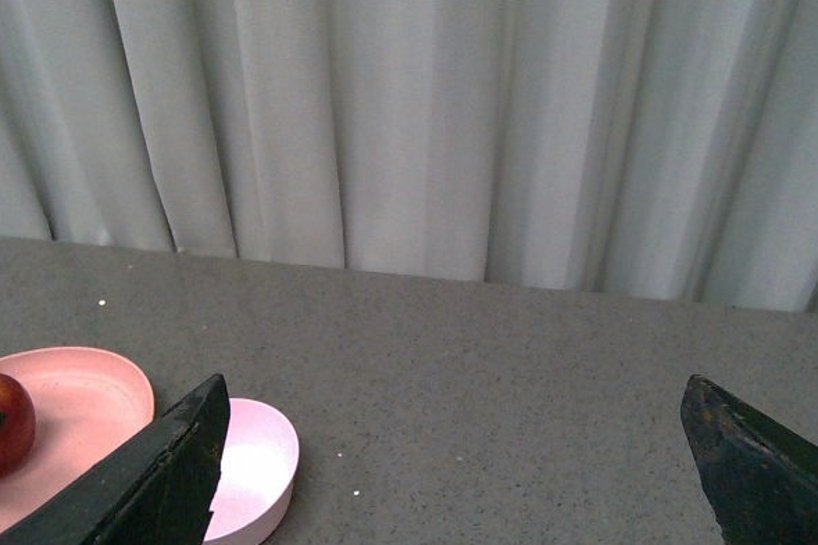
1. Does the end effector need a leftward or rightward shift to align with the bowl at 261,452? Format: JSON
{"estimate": "left"}
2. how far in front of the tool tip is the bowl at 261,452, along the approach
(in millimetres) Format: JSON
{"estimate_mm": 225}
